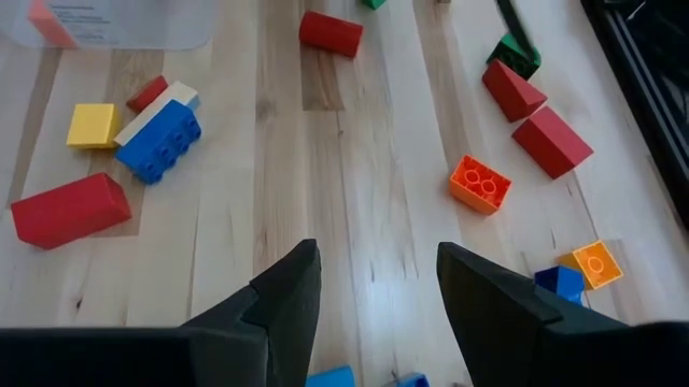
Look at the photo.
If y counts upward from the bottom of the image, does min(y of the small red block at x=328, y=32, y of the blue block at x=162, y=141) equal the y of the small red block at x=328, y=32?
No
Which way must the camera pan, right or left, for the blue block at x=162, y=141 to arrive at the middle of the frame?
Left
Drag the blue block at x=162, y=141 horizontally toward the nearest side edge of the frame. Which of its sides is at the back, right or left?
Right
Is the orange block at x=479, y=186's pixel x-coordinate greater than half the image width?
Yes
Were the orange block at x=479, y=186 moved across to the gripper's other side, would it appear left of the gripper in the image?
Yes
